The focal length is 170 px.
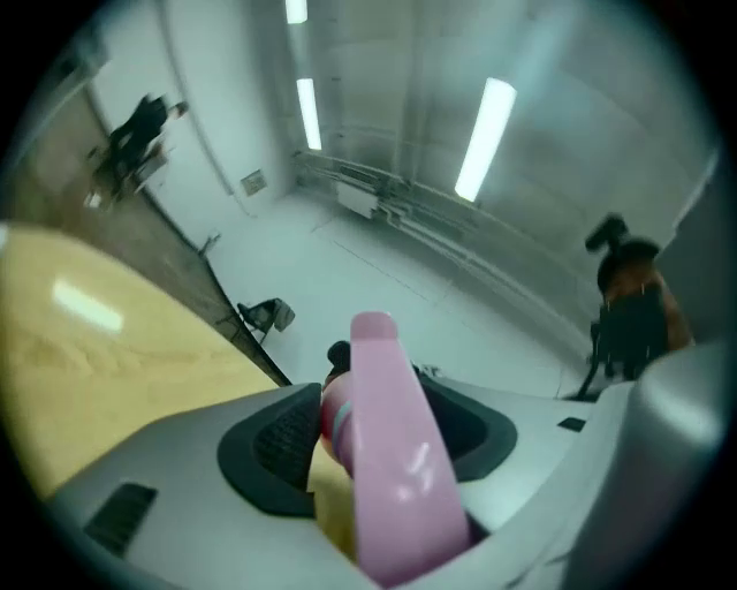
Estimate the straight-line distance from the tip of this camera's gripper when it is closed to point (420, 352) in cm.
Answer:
274.5

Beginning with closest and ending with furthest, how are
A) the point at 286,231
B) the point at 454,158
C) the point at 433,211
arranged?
the point at 454,158 → the point at 433,211 → the point at 286,231

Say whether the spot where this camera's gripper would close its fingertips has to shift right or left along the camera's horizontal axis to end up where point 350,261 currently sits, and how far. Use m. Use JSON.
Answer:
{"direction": "left", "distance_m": 0.346}

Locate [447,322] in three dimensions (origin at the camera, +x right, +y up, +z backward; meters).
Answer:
(1.354, -0.498, -2.763)

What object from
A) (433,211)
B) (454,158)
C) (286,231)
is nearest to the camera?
(454,158)

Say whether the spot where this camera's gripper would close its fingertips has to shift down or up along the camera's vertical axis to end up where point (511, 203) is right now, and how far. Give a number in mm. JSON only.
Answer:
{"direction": "up", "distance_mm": 1518}

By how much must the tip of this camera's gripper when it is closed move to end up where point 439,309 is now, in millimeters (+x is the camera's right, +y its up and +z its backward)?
(1241, -237, -2765)

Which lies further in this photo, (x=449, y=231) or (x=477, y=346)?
(x=449, y=231)

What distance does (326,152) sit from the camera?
3416 mm

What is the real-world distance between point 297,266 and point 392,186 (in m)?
2.555

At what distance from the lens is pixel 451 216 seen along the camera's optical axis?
3117mm

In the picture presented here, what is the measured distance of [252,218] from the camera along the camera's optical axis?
4.432 m

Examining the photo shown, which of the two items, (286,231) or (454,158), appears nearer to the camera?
(454,158)

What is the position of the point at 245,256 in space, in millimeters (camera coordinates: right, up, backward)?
(-2998, 899, -3728)

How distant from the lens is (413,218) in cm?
327.2

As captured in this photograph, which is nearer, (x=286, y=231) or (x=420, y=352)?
(x=420, y=352)

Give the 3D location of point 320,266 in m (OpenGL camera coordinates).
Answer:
(-0.947, 0.528, -3.428)

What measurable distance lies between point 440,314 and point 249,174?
569.9 centimetres

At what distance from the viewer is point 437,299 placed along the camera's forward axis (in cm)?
296.6

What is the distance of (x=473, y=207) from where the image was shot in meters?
2.258

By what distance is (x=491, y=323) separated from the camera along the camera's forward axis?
2687 millimetres

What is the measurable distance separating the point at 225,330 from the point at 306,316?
1.367m

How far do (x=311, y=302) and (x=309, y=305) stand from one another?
0.251 ft

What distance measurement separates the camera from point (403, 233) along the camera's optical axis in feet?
12.242

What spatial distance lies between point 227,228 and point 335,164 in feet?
11.616

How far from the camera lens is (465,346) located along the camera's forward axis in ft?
8.395

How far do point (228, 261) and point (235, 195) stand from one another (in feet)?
5.978
